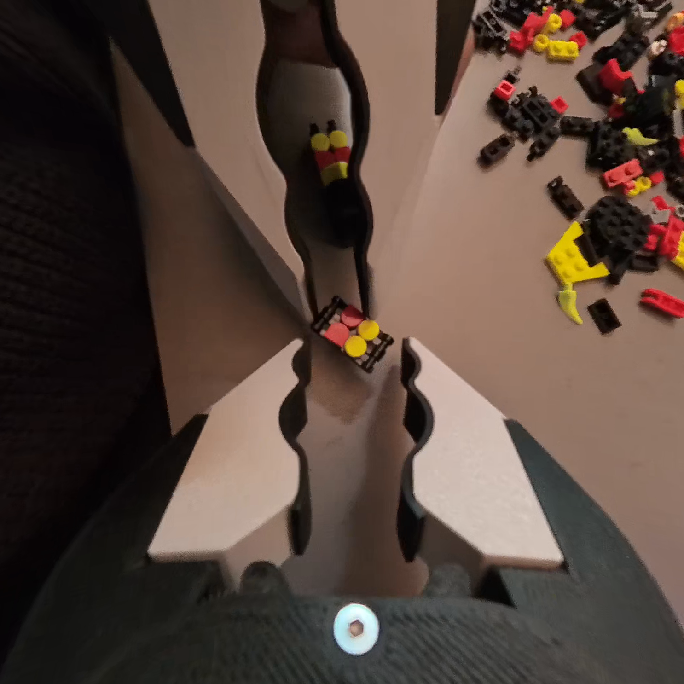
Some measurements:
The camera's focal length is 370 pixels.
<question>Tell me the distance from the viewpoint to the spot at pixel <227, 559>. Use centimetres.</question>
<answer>6.0 cm.</answer>
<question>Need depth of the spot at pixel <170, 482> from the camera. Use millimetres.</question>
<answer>75 mm.</answer>
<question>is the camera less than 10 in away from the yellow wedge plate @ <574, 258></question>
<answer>Yes.</answer>
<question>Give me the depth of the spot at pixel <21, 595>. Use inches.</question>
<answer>4.5 in.</answer>
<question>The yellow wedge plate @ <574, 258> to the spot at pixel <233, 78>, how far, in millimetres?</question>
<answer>165 mm.</answer>
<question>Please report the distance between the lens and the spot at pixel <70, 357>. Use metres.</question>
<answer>0.118 m.</answer>
